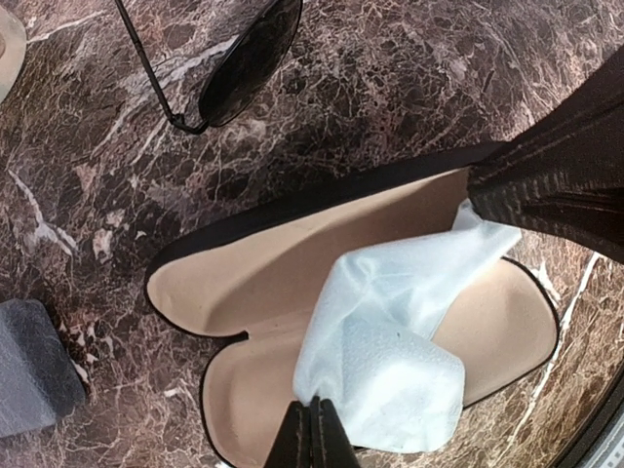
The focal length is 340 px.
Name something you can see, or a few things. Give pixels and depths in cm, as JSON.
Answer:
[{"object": "light blue cloth", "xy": [390, 341], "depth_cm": 10.0}]

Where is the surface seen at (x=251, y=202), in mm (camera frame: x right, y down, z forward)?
(-23, -15, 146)

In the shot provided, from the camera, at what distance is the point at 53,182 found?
14.2 cm

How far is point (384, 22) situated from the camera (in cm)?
14.5

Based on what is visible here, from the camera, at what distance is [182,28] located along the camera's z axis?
14.1 cm

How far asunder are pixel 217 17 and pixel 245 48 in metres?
0.07

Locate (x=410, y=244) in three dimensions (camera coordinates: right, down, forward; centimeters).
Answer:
(3.2, 0.3, 9.8)

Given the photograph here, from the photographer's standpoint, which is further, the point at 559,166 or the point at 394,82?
the point at 394,82

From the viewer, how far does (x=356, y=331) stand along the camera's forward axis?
98mm

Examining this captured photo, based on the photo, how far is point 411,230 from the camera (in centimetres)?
11.1

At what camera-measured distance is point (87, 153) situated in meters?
0.14

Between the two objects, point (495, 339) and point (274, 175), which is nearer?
point (495, 339)

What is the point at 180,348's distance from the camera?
5.86 inches

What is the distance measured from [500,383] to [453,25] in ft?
0.59

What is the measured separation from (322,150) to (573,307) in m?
0.18

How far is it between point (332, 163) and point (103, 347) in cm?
14.9

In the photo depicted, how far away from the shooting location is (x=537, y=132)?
75mm

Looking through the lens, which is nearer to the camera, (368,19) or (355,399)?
(355,399)
